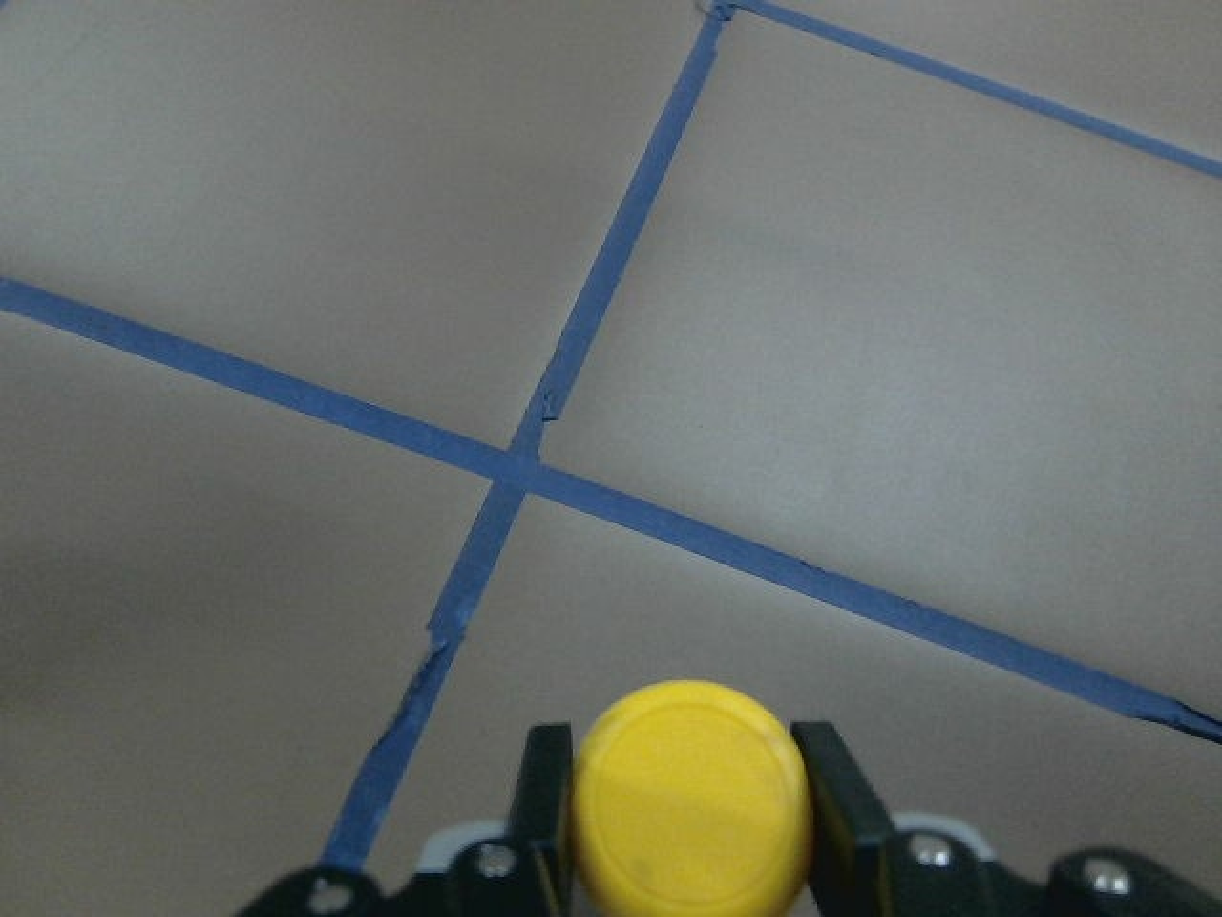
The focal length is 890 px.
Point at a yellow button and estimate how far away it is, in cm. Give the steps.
Position in the image: (694, 826)
Edges: (573, 799), (808, 799)
Apparent size = 808 - 573 = 235 px
Physical size ≈ 3.4 cm
Depth = focal length × physical size / apparent size = 890 × 3.4 / 235 = 12.9 cm
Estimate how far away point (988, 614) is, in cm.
25.6
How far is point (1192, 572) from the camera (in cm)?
27.2
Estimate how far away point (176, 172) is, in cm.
29.0
